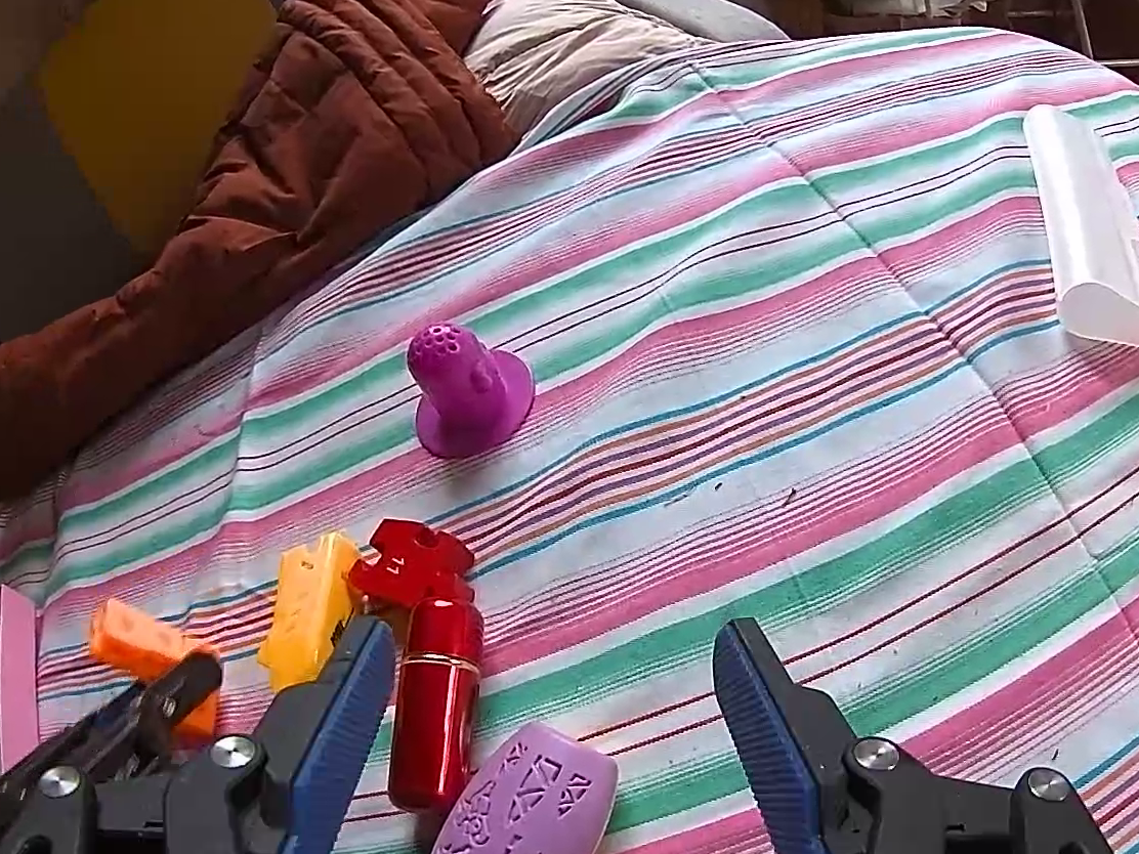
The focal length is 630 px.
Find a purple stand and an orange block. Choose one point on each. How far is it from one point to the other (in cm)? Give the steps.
Purple stand: pixel (470, 390), depth ≈ 24.8 cm
Orange block: pixel (137, 646), depth ≈ 20.1 cm
Gap across the image ≈ 16.5 cm
Depth gap = 24.8 - 20.1 = 4.7 cm
Total distance = √(gap across the image² + depth gap²) = √(16.5² + 4.7²) = 17.2 cm
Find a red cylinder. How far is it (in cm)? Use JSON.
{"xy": [439, 697], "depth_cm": 18.0}
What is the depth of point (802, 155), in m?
0.289
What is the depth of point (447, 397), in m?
0.249
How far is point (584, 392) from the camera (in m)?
0.253
